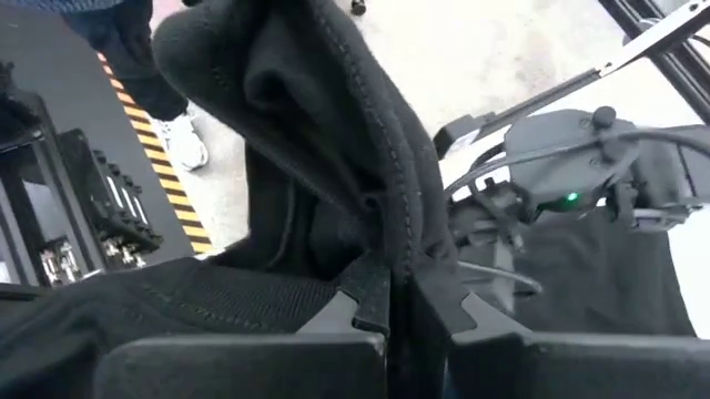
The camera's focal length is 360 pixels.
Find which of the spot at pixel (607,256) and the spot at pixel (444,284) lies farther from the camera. spot at pixel (607,256)
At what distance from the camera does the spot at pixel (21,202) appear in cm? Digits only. 36.3
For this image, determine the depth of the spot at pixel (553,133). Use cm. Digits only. 24.1
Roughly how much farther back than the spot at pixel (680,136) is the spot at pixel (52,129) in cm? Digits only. 13.9
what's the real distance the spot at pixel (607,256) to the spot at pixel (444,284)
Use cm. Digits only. 50.8
